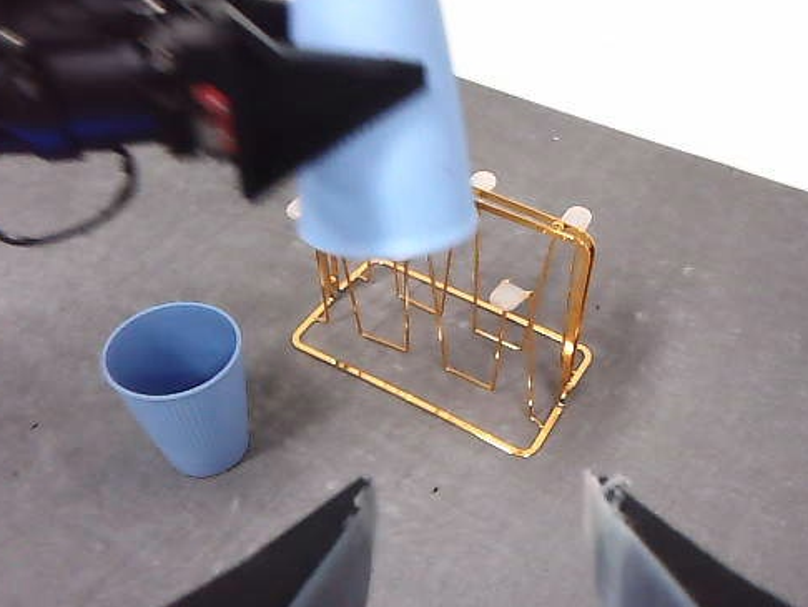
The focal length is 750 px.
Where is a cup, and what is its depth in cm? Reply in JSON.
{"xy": [173, 366], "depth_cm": 51.9}
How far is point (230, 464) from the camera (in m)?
0.53
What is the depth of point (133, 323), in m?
0.48
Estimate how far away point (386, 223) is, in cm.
33.2
